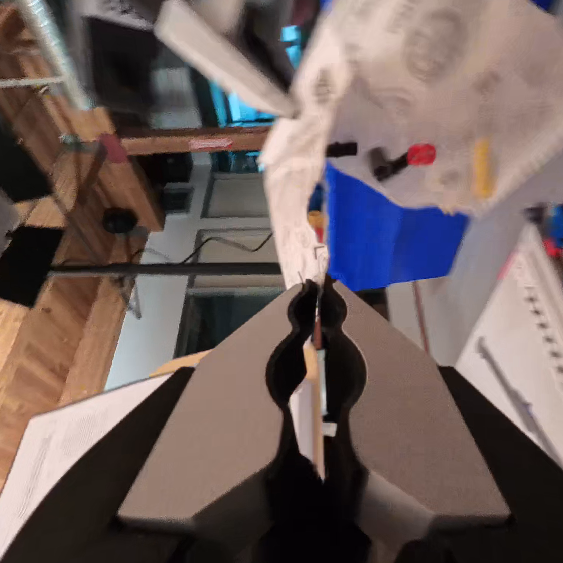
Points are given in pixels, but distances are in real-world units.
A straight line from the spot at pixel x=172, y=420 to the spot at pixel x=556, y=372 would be 17.1 cm long.
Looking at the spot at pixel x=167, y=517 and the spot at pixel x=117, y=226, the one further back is the spot at pixel x=117, y=226.
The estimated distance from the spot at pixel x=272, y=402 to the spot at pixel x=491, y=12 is 13.5 cm.
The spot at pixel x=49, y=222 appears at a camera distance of 400.2 cm.
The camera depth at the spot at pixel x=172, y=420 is 8.1 cm.
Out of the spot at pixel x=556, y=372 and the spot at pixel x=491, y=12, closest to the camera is the spot at pixel x=491, y=12.
